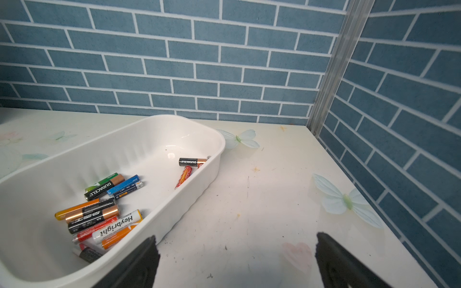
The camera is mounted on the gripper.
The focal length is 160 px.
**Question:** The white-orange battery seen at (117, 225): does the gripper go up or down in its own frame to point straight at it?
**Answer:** Down

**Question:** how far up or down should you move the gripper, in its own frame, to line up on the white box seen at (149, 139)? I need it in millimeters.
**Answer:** Down 41 mm

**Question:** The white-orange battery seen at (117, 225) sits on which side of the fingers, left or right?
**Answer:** Left

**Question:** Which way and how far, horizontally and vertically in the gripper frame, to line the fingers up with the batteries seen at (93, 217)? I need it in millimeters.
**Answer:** Left 172 mm; down 73 mm

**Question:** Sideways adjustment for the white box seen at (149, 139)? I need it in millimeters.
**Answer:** Left 161 mm

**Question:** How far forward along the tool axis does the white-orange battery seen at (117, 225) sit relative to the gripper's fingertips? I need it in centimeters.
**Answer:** 7.3 cm

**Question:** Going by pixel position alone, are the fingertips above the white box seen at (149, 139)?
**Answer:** No

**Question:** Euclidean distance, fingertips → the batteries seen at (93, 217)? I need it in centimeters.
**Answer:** 20.3 cm

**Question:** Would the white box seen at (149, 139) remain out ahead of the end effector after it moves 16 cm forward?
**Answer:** Yes

